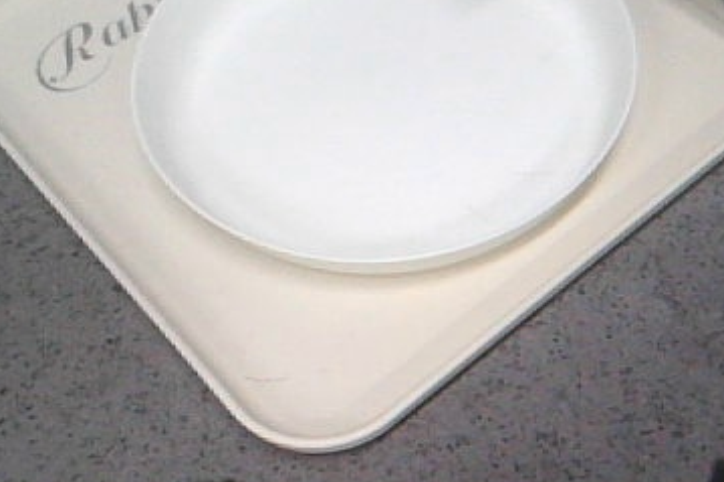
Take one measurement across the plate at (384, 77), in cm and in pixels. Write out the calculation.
True size ≈ 18.2 cm
Edge pixels: (134, 81), (634, 81)
Size in pixels = 634 - 134 = 500 px
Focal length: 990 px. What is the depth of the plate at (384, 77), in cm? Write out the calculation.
Distance from the camera = focal length · true size / size in pixels = 990 · 18.2 / 500 = 36.0 cm
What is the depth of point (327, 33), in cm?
39.3
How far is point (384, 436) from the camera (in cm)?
31.0
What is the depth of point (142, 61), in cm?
36.6
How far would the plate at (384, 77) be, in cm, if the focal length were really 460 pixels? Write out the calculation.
Distance from the camera = focal length · true size / size in pixels = 460 · 18.2 / 500 = 16.7 cm
